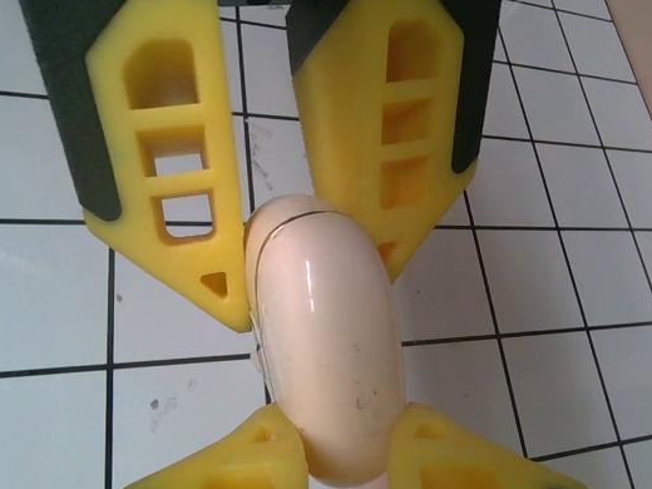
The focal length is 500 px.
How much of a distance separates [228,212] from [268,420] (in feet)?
0.120

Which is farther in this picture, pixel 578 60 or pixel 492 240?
pixel 578 60

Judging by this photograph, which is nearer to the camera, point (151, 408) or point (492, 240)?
point (151, 408)

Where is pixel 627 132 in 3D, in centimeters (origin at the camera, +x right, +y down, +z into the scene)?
(35.4, -13.2, 57.3)

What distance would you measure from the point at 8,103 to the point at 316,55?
0.348 metres

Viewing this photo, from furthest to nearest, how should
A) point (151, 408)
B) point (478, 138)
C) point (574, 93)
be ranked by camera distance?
point (574, 93)
point (151, 408)
point (478, 138)

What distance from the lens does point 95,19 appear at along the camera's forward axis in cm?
7.0

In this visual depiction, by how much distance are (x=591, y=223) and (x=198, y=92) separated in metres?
0.509

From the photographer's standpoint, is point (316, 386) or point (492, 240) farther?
point (492, 240)

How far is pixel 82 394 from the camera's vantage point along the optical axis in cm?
30.3

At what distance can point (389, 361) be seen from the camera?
7.9 centimetres

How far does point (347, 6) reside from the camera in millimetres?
83

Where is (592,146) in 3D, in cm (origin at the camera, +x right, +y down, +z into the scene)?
(29.6, -10.9, 54.4)

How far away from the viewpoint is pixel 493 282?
1.418ft

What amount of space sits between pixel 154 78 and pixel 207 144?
14mm

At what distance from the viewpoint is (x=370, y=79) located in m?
0.086

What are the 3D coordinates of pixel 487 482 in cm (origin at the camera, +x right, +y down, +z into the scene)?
(2.2, 3.3, 6.7)

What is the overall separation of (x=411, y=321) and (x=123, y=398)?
216 millimetres

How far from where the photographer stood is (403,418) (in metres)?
0.083

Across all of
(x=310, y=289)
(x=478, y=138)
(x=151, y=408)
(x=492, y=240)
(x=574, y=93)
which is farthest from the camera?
(x=574, y=93)

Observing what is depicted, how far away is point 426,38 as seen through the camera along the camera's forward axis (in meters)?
0.087

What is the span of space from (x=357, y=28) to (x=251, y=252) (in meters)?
0.042

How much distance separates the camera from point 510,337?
41.7 centimetres
